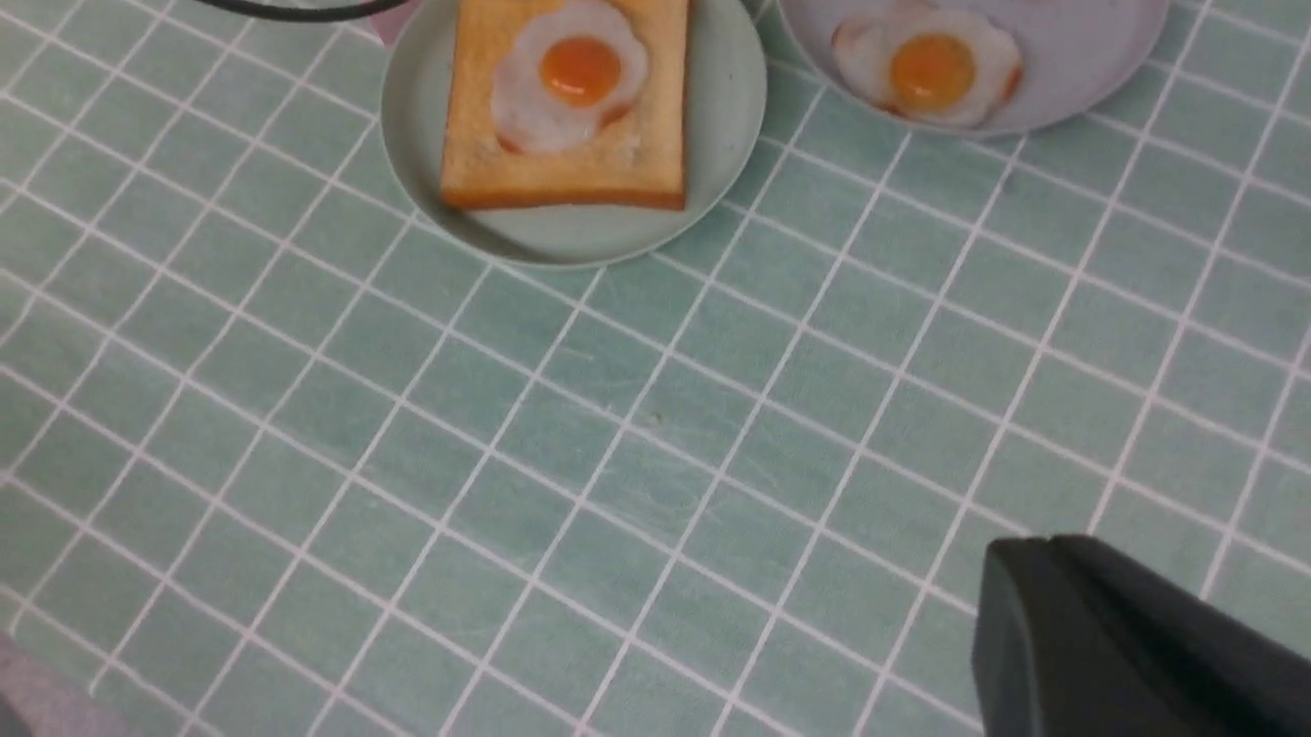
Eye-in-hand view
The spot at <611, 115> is 0.023 m above the table.
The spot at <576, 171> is 0.020 m above the table.
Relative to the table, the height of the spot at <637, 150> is 0.023 m.
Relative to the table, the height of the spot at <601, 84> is 0.026 m.
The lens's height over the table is 0.401 m.
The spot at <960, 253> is 0.000 m above the table.
